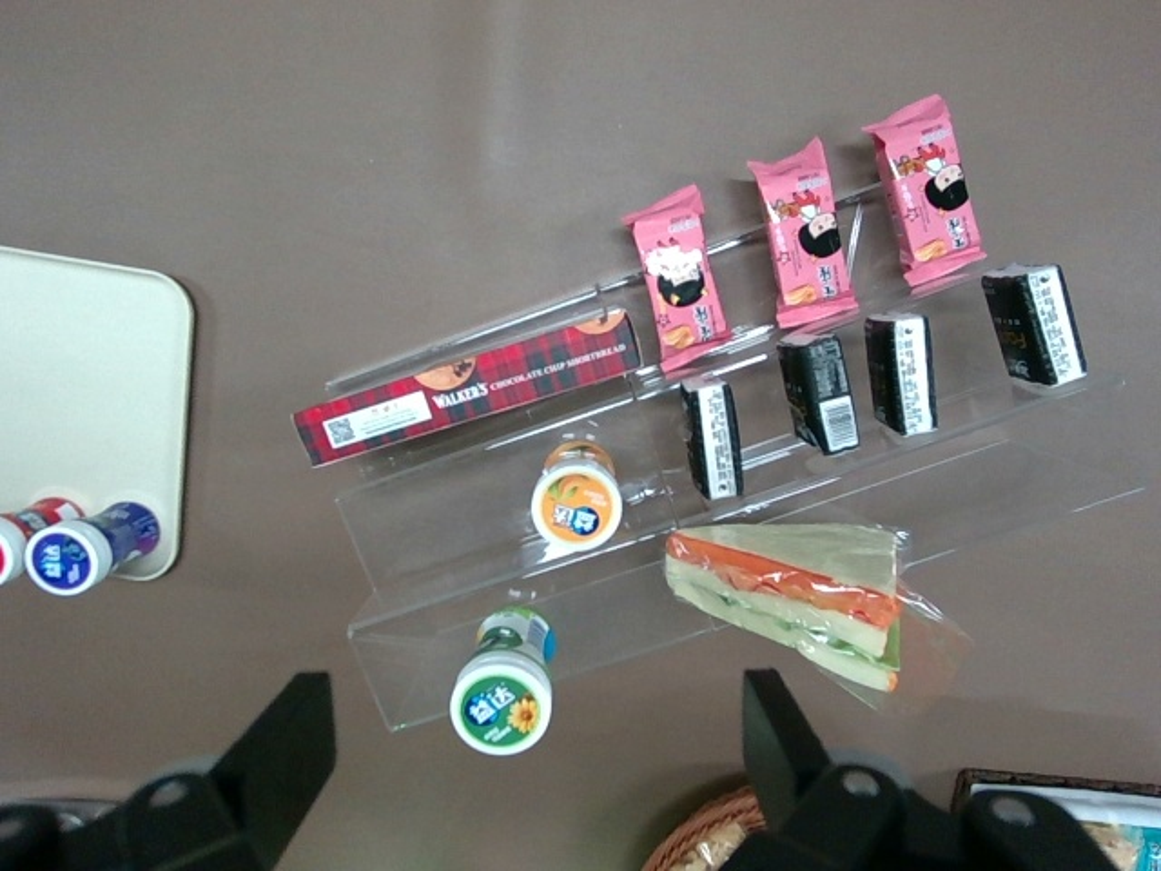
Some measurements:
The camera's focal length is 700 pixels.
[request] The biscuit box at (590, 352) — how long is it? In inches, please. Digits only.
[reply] 9.4
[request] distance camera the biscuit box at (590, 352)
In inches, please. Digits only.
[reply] 18.3
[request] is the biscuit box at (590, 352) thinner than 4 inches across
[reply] yes
